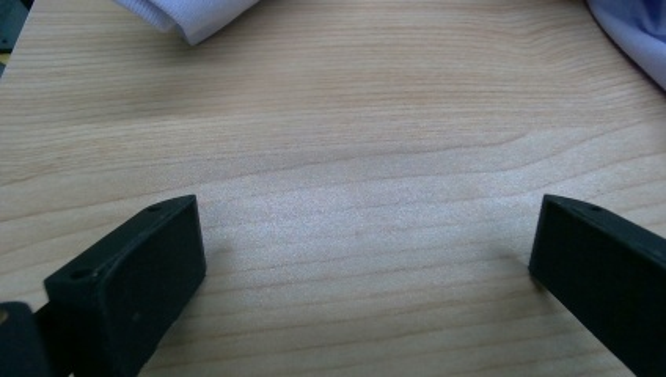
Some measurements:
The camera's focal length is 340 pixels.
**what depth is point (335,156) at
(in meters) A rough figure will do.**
0.11 meters

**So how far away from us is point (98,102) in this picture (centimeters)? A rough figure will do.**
12 centimeters

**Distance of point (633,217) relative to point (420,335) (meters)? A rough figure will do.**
0.08 meters

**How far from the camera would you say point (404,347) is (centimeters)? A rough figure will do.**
9 centimeters

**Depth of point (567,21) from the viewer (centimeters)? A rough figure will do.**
14 centimeters

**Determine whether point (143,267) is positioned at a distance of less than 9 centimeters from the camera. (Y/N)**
Y

